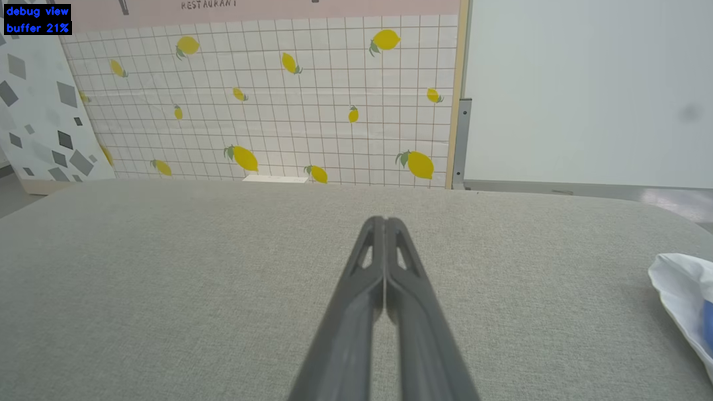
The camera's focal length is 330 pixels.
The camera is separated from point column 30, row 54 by 1.118 m.
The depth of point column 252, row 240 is 0.394 m.
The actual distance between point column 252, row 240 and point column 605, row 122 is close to 1.130 m.
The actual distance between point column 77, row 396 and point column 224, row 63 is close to 0.951 m.
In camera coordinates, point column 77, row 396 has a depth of 0.247 m.
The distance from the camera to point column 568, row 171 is 1.082 m.
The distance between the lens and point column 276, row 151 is 1.102 m.
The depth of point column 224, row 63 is 0.992 m.
